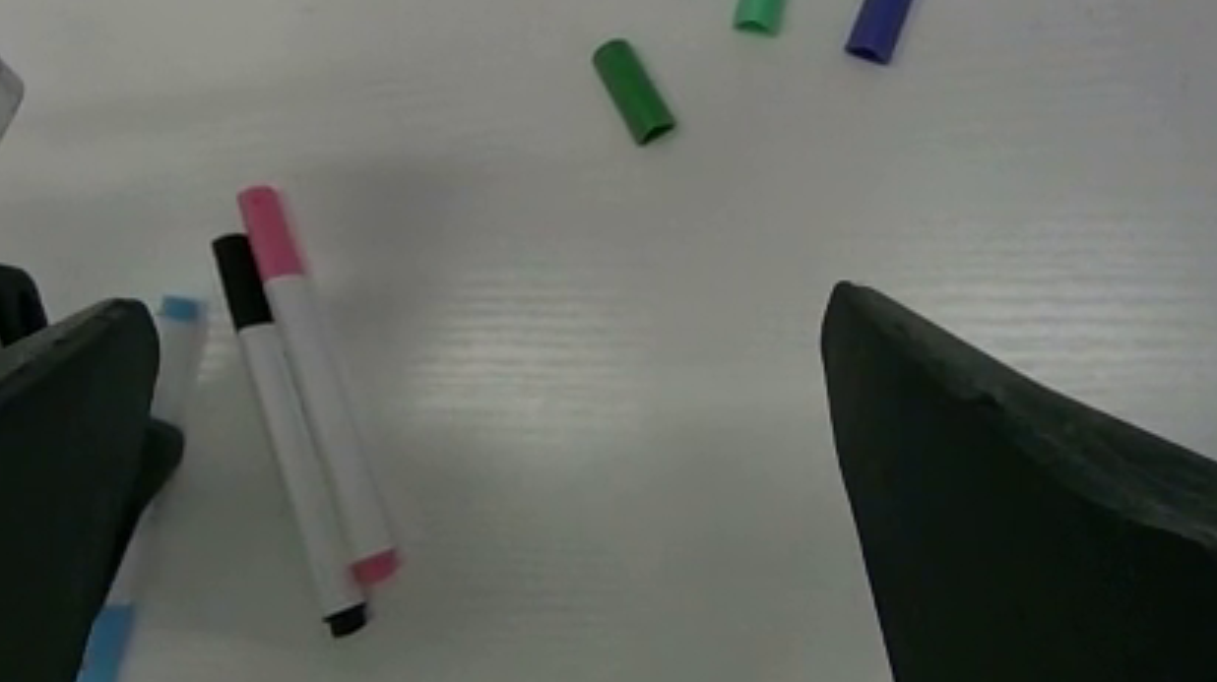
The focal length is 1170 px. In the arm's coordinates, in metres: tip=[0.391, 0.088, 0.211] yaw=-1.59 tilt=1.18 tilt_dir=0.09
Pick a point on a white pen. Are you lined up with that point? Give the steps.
White pen: pixel (338, 597)
Spot straight below the gripper: (681, 424)
Offset right in the image ~ -0.099 m
Offset up in the image ~ -0.046 m
Image right, in the arm's axes = (cos(yaw), sin(yaw)) = (cos(-1.59), sin(-1.59)) = (-0.019, -1.000)
Image up, in the arm's axes = (-sin(yaw), cos(yaw)) = (1.000, -0.019)
Move = offset right * image right + offset up * image up = -0.099 * (-0.019, -1.000) + (-0.046) * (1.000, -0.019) = (-0.044, 0.100) m
Target = tip + move = (0.391, 0.088) + (-0.044, 0.100) = (0.347, 0.188) m
Length of the move = sqrt((-0.044)**2 + 0.100**2) = 0.109 m
Lined up (within 0.02 m)? 0.109 >= 0.02, so no
